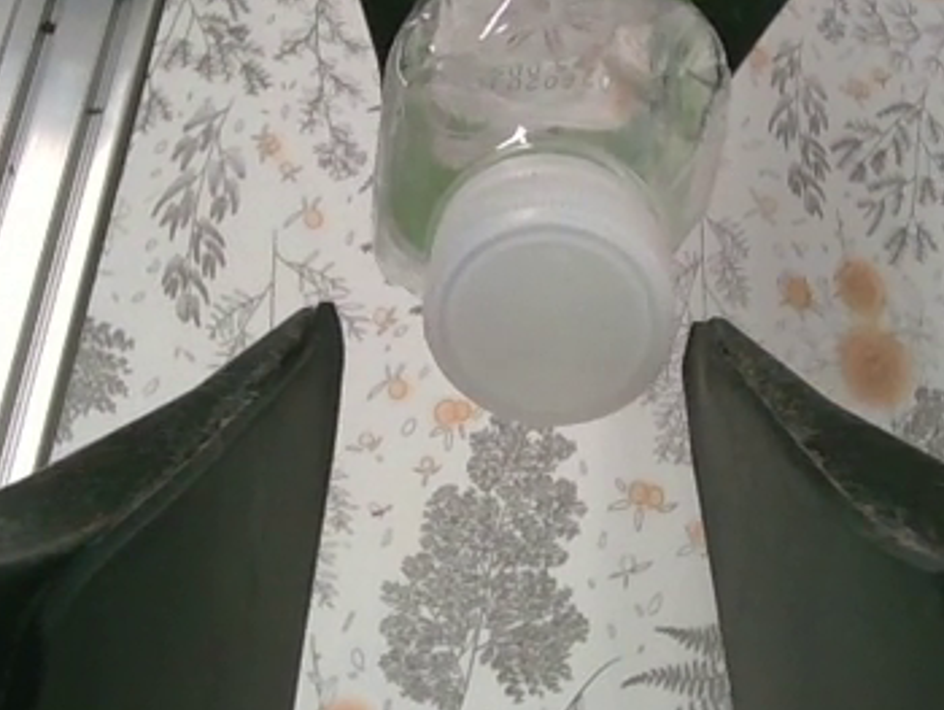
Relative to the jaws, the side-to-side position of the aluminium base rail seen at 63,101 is 213 mm left.
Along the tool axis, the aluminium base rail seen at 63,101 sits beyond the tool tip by 270 mm.
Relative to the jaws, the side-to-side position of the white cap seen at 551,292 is 5 mm right.
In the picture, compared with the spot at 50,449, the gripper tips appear higher.
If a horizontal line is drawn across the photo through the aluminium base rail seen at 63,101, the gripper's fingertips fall below it.
